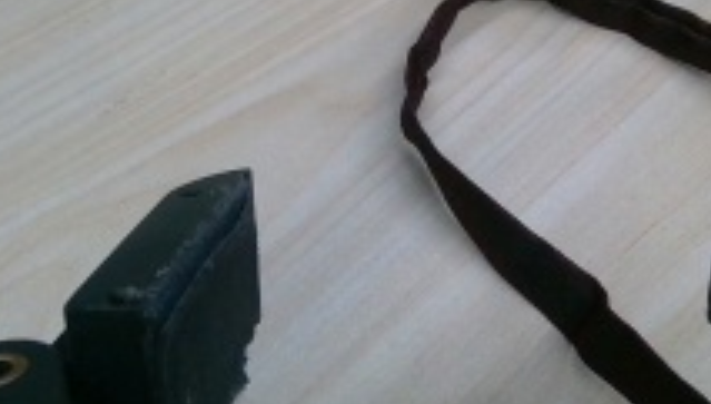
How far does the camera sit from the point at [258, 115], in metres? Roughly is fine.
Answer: ~0.20 metres
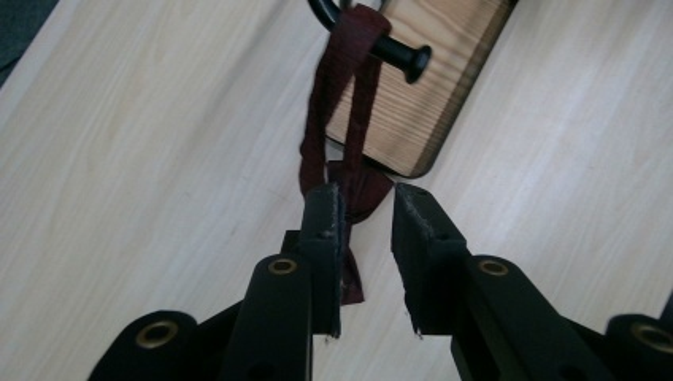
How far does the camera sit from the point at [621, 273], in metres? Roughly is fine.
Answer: ~0.29 metres
